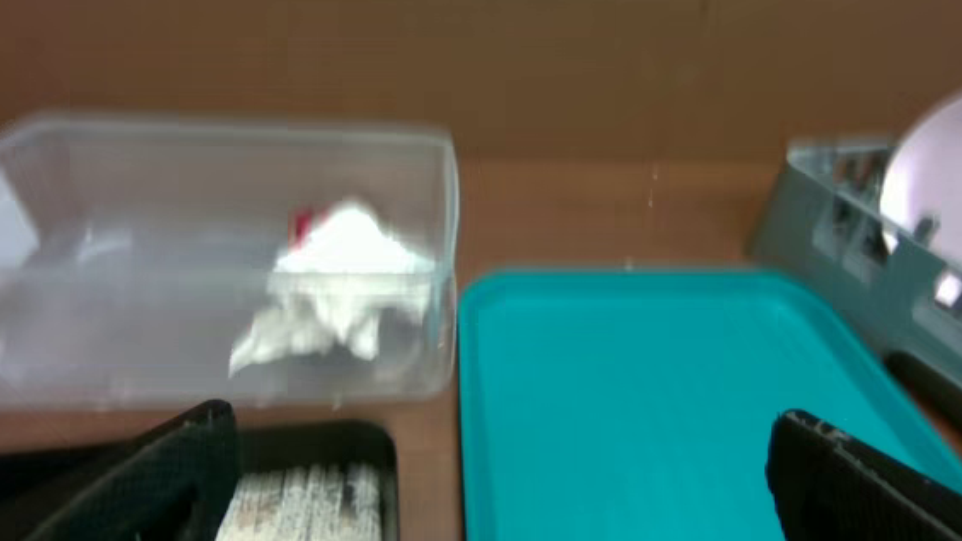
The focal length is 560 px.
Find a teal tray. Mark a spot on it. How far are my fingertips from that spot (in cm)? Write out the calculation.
Where the fingertips would meet: at (501, 432), depth ≈ 9.5 cm
Teal tray: at (635, 371), depth ≈ 39.1 cm
Ahead = object depth − fingertip depth = 39.1 − 9.5 = 29.6 cm
Right of the fingertips ≈ 9.2 cm
Down from the fingertips ≈ 6.2 cm
Distance = √(ahead² + right² + down²) = √(29.6² + 9.2² + 6.2²) = 31.6 cm
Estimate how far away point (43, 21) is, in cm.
50.8
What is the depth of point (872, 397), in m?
0.386
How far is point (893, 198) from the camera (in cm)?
46.9
